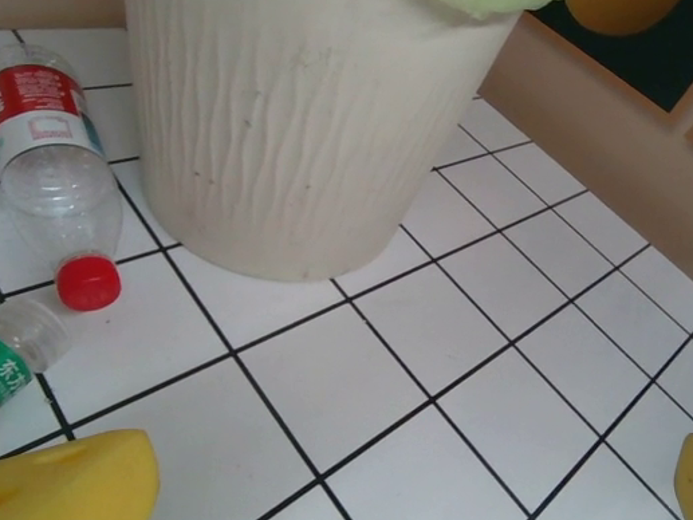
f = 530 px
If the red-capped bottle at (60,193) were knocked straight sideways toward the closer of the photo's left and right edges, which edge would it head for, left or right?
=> left
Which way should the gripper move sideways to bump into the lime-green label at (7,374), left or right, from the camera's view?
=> left
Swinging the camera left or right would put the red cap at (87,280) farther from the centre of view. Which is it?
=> right
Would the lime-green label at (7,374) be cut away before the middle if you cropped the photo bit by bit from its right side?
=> no
